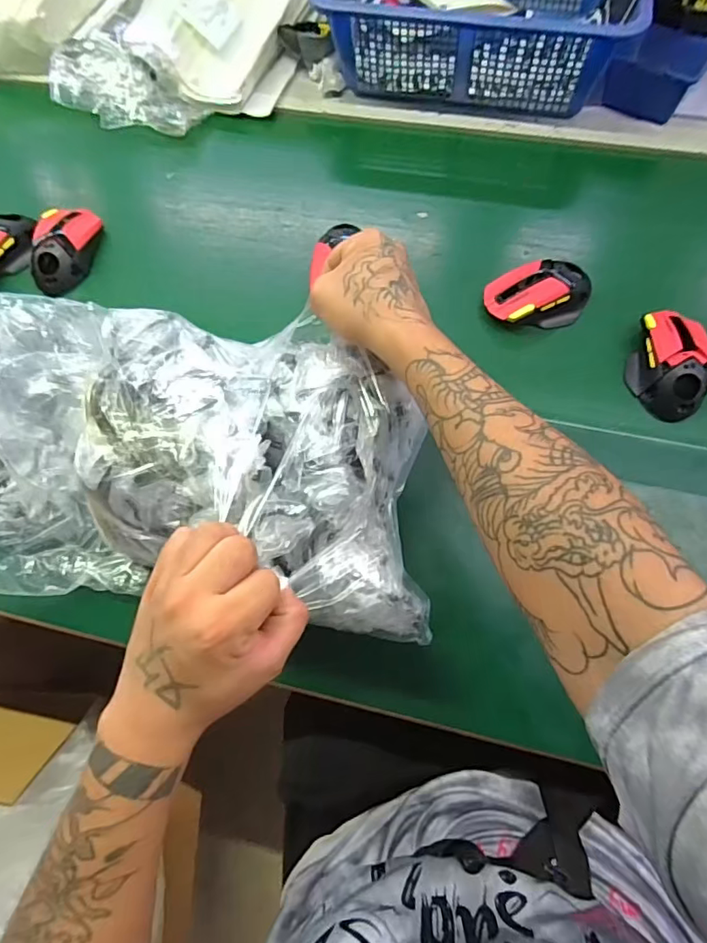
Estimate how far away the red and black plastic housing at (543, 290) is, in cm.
57.8
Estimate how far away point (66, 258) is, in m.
0.616
